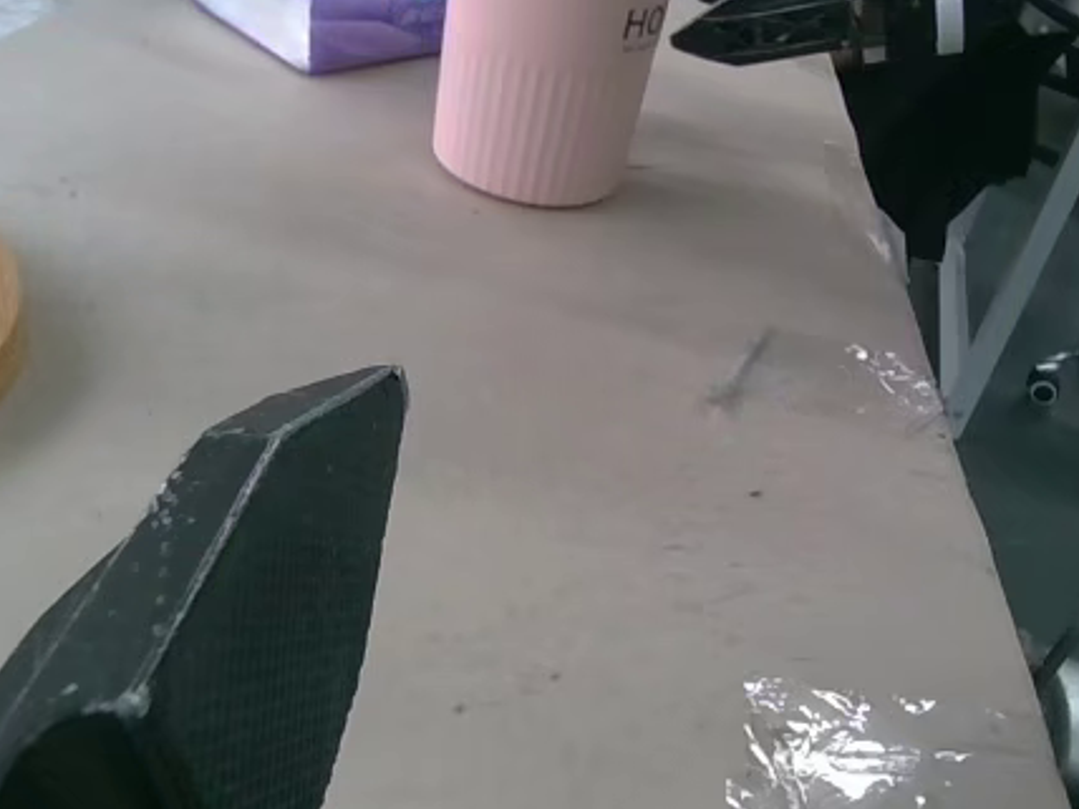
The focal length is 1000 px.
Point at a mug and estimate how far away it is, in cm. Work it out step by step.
Position in the image: (550, 49)
Endpoints: (444, 25), (646, 77)
Size in pixels = √((646 − 444)² + (77 − 25)²) = 209 px
Real size ≈ 7.1 cm
Distance from the camera = focal length × real size / size in pixels = 1000 × 7.1 / 209 = 34.0 cm
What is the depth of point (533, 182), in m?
0.356
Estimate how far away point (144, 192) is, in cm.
30.8
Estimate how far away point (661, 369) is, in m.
0.297
